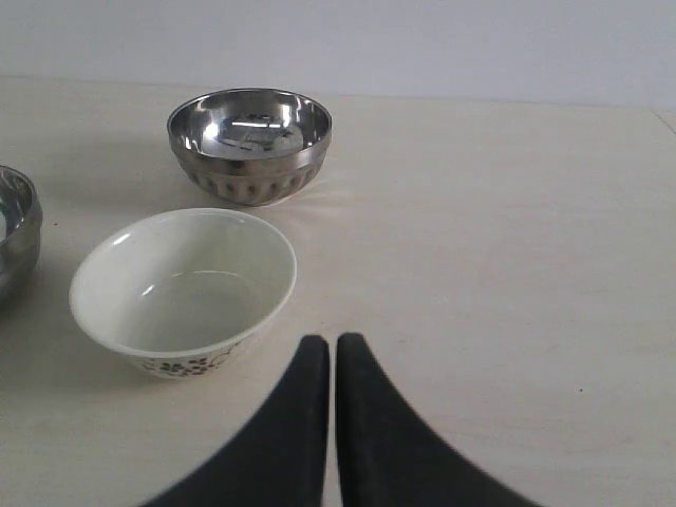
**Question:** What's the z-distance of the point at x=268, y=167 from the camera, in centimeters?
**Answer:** It's 40.1cm away.

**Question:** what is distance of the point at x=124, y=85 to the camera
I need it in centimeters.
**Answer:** It's about 66.9cm away.

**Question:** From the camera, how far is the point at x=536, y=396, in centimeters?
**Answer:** Around 31.0cm.

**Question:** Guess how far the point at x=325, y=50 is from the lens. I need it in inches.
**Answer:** 25.0in, roughly.

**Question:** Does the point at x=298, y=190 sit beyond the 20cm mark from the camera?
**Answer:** Yes.

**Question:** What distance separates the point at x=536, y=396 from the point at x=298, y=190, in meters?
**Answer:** Close to 0.268m.

